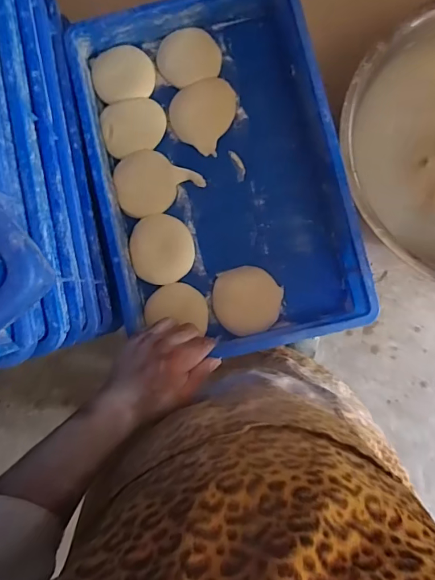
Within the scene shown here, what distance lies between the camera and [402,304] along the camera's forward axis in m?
1.42

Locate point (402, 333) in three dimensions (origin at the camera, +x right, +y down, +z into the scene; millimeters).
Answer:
(582, 129, 1374)

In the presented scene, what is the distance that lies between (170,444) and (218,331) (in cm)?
21.9

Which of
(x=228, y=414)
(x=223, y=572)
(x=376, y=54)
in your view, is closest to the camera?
(x=223, y=572)

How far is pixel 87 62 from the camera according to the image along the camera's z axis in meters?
0.58

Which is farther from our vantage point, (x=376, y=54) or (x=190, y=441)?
(x=376, y=54)

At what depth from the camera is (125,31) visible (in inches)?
22.11

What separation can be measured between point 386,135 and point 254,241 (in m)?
0.25

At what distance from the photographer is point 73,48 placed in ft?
1.77

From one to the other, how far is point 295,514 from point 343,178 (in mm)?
387

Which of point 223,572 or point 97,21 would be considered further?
point 97,21

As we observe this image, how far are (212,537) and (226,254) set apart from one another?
37.9cm

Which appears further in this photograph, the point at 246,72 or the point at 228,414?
the point at 246,72

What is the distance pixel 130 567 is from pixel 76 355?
1.22 metres

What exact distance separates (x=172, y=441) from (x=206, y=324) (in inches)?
8.45

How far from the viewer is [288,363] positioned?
693mm

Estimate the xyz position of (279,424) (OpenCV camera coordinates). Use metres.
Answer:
(0.053, 0.116, 0.381)

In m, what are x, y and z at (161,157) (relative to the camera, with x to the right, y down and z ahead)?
(-0.078, -0.189, 0.585)

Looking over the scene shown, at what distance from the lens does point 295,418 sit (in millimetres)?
397

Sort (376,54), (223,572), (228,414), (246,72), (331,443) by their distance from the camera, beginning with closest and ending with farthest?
(223,572) → (331,443) → (228,414) → (376,54) → (246,72)

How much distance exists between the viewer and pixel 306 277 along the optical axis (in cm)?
57.8

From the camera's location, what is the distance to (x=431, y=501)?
137.5cm

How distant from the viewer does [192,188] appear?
0.59 metres
